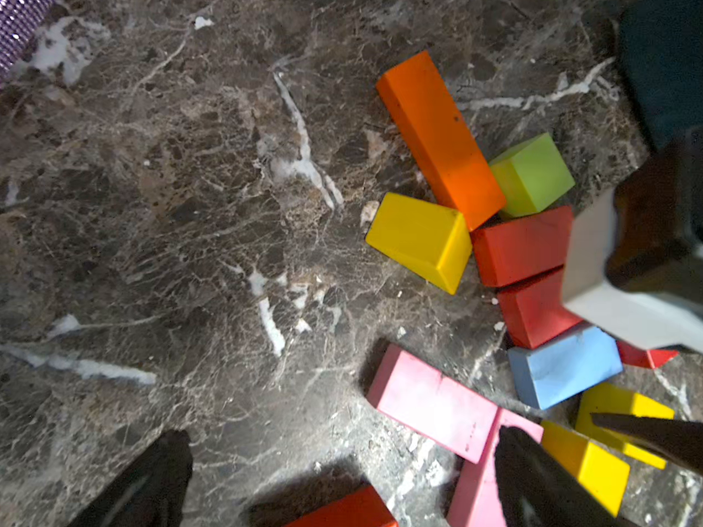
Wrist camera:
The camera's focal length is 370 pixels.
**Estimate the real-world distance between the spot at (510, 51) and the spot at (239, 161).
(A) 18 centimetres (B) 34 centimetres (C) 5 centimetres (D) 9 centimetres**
(A) 18 centimetres

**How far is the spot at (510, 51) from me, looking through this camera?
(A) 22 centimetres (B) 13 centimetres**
(A) 22 centimetres

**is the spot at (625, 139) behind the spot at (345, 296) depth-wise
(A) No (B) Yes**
(B) Yes

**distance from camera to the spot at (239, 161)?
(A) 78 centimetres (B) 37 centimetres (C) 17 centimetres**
(C) 17 centimetres

